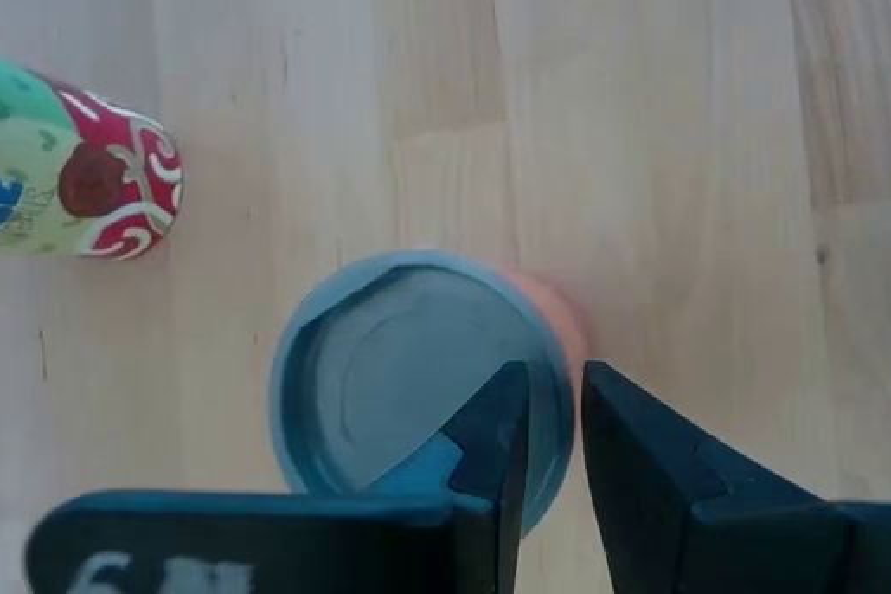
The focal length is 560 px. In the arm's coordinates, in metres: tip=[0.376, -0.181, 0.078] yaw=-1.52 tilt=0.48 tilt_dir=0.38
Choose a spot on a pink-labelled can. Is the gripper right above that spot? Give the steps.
Pink-labelled can: at (409, 378)
Going straight down, the gripper lands at: (551, 385)
Offset right in the picture ~ -0.030 m
Offset up in the picture ~ 0.002 m
Picture right, in the arm's axes = (cos(yaw), sin(yaw)) = (cos(-1.52), sin(-1.52)) = (0.051, -0.999)
Picture up, in the arm's axes = (-sin(yaw), cos(yaw)) = (0.999, 0.051)
Move = offset right * picture right + offset up * picture up = -0.030 * (0.051, -0.999) + 0.002 * (0.999, 0.051) = (0.000, 0.030) m
Target = tip + move = (0.376, -0.181) + (0.000, 0.030) = (0.376, -0.151) m
Length of the move = sqrt(0.000**2 + 0.030**2) = 0.030 m
Lined up (within 0.02 m)? 0.030 >= 0.02, so no
